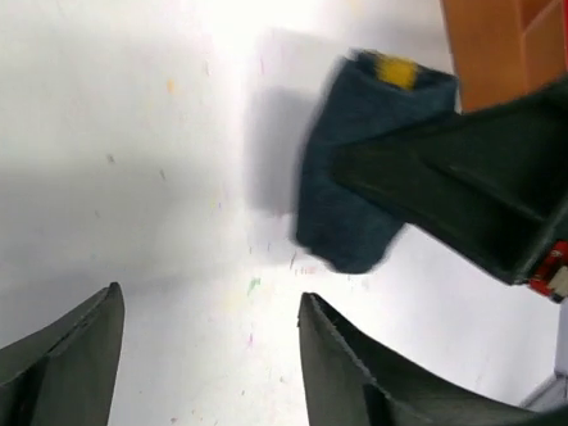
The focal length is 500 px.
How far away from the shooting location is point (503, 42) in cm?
37.3

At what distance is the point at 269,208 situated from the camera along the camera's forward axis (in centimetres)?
27.1

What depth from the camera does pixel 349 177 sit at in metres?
0.214

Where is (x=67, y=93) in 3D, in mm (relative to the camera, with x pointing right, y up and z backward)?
(-83, 46, -188)

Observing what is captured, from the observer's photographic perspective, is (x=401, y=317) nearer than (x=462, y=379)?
Yes

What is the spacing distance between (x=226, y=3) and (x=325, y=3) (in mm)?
74

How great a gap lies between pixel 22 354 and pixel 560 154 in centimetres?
17.8

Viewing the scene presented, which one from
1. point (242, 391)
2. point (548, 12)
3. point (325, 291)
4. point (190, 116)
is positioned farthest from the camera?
point (548, 12)

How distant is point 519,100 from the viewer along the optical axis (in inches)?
7.19

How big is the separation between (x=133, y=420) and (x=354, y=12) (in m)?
0.259

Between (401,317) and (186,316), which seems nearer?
(186,316)

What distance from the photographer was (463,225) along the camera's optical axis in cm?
19.8

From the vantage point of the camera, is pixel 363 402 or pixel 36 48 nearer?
pixel 363 402

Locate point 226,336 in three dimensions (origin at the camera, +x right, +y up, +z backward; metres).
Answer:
(-0.030, -0.064, -0.255)

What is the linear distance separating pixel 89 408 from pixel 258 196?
6.62 inches

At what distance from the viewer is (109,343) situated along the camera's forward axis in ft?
0.422

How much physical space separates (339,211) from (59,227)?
0.382 feet

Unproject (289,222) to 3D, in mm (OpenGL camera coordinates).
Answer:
(2, -6, -283)

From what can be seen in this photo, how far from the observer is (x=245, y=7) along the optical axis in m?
0.250

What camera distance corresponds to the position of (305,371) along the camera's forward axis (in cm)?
13.7

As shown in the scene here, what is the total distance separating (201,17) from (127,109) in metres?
0.059

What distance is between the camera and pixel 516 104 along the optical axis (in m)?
0.183

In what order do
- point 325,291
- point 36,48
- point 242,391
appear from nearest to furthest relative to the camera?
point 36,48 → point 242,391 → point 325,291
